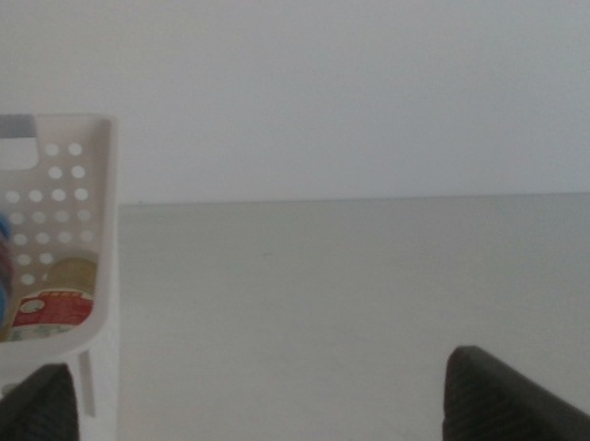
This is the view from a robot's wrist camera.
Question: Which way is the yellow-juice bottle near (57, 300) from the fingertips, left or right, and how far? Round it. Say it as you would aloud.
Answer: twelve centimetres to the left

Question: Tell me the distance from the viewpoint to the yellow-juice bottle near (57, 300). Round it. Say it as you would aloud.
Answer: thirty-seven centimetres

